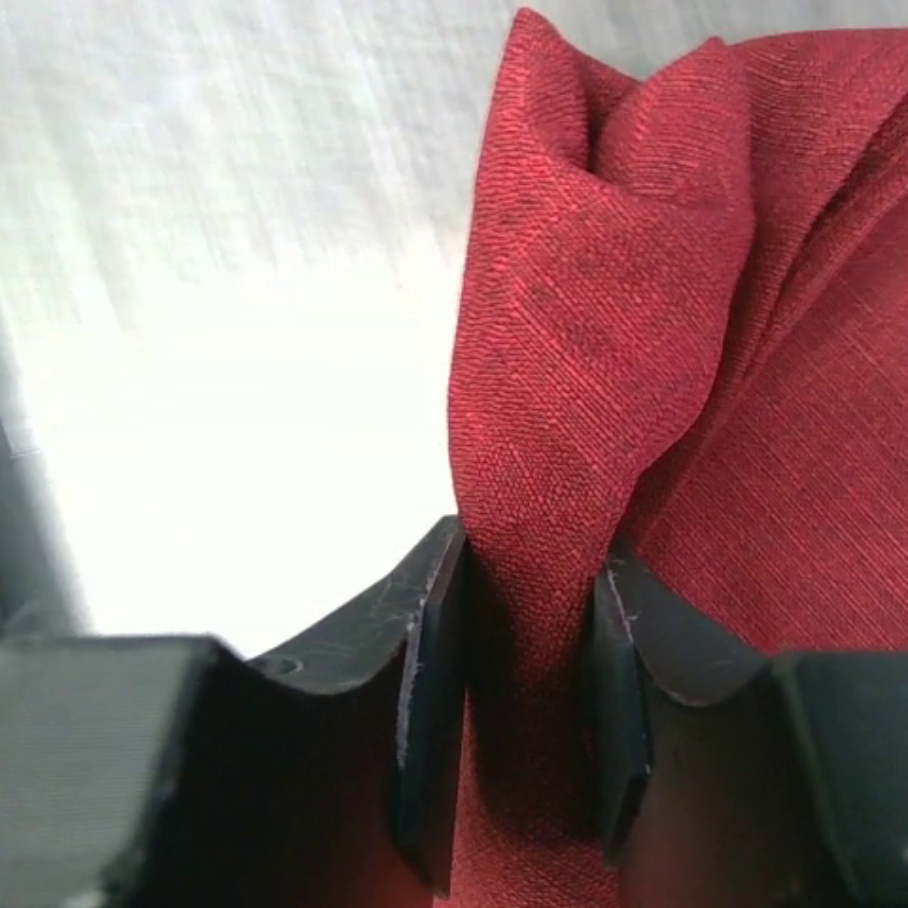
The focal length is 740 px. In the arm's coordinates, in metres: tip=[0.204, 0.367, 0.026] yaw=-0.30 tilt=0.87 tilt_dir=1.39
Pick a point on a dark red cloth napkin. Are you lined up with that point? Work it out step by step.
Dark red cloth napkin: at (801, 320)
Going straight down, the gripper lands at: (528, 542)
Error right in the picture ≈ 0.053 m
Error up in the picture ≈ 0.045 m
Picture right, in the arm's axes = (cos(yaw), sin(yaw)) = (cos(-0.30), sin(-0.30)) = (0.955, -0.296)
Picture up, in the arm's axes = (-sin(yaw), cos(yaw)) = (0.296, 0.955)
Move = error right · picture right + error up · picture up = 0.053 · (0.955, -0.296) + 0.045 · (0.296, 0.955) = (0.064, 0.027) m
Goal = tip + move = (0.204, 0.367) + (0.064, 0.027) = (0.268, 0.394) m
Distance to move = √(0.064² + 0.027²) = 0.069 m
Lined up (within 0.02 m)? 0.069 ≥ 0.02, so no
